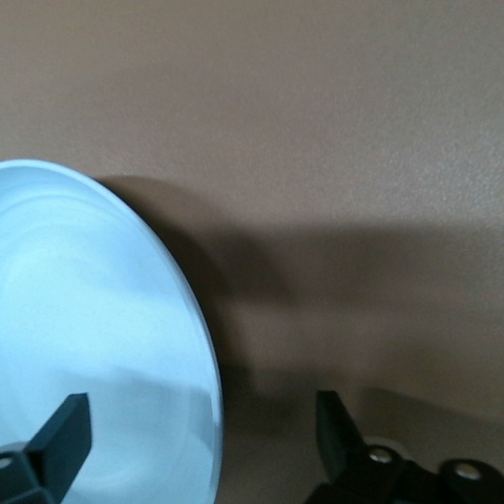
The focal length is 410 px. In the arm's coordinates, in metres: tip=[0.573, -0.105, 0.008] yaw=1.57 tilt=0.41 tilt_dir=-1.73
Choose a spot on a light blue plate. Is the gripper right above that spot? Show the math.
Light blue plate: at (42, 294)
Going straight down, the gripper lands at: (215, 391)
Error right in the image ~ -0.099 m
Error up in the image ~ 0.037 m
Image right, in the arm's axes = (cos(yaw), sin(yaw)) = (cos(1.57), sin(1.57)) = (0.001, 1.000)
Image up, in the arm's axes = (-sin(yaw), cos(yaw)) = (-1.000, 0.001)
Move = error right * image right + error up * image up = -0.099 * (0.001, 1.000) + 0.037 * (-1.000, 0.001) = (-0.037, -0.099) m
Goal = tip + move = (0.573, -0.105) + (-0.037, -0.099) = (0.536, -0.204) m
Length of the move = sqrt((-0.037)**2 + (-0.099)**2) = 0.106 m
Lined up (within 0.02 m)? 0.106 >= 0.02, so no
